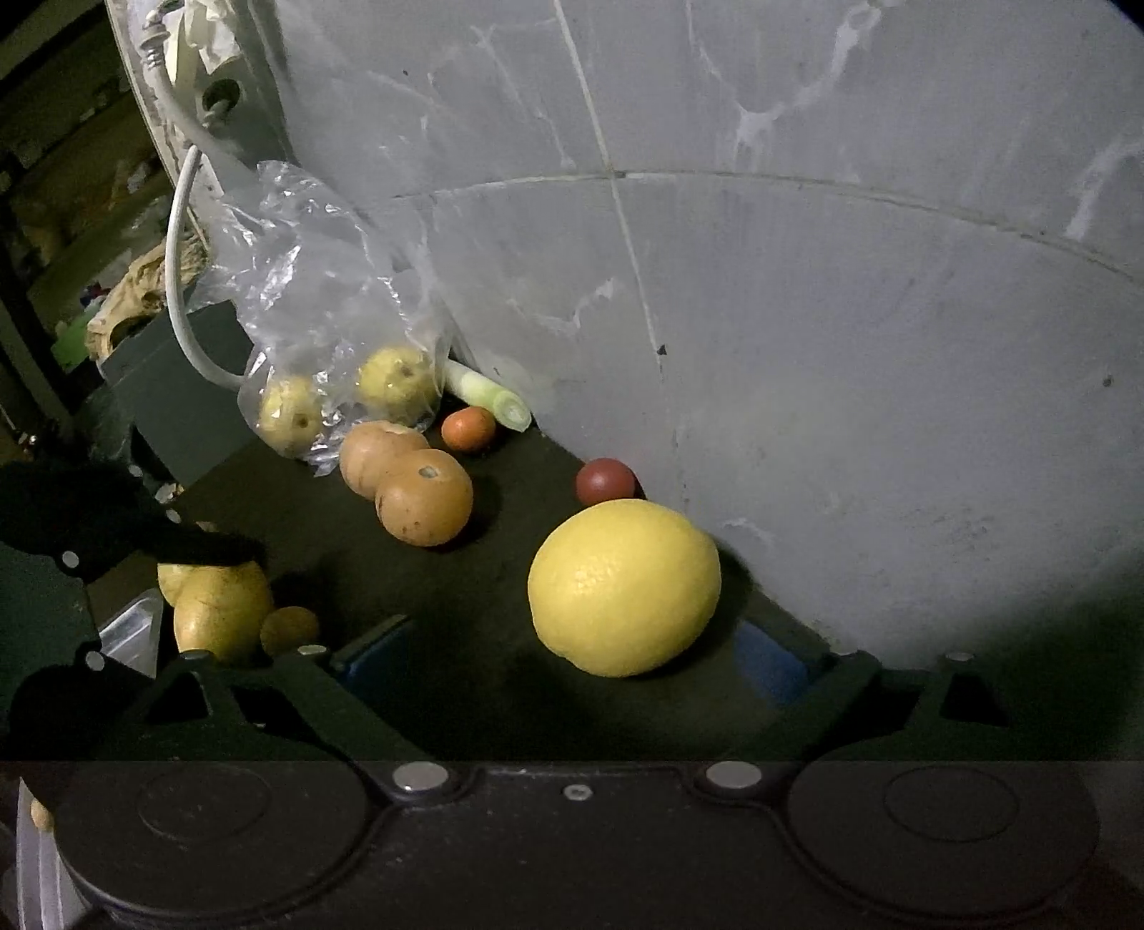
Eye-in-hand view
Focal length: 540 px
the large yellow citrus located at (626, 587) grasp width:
59 mm.
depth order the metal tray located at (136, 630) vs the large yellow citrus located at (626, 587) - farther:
The metal tray.
